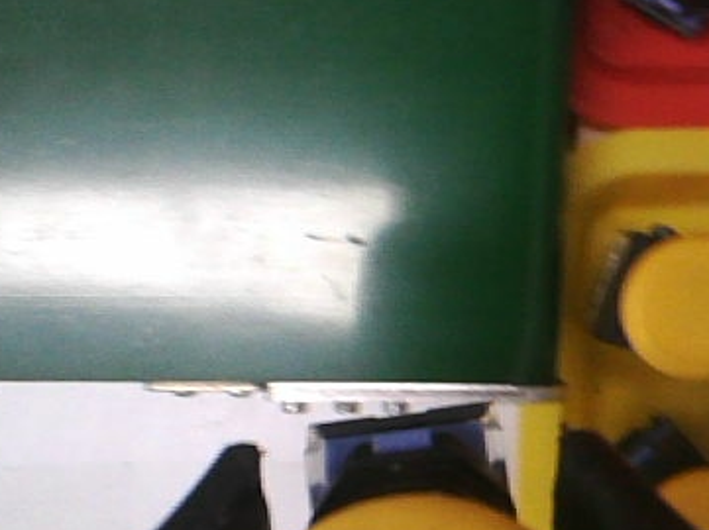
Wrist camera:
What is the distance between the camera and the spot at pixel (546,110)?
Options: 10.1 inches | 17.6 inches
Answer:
10.1 inches
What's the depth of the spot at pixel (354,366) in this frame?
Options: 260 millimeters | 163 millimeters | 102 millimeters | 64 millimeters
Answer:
260 millimeters
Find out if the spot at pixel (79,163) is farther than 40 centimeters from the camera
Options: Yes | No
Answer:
No
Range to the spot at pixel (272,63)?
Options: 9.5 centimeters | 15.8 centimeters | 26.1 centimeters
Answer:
26.1 centimeters
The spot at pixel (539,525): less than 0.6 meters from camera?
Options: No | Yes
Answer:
Yes
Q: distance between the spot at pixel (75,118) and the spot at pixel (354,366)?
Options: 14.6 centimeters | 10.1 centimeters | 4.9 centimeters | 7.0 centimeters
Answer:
10.1 centimeters
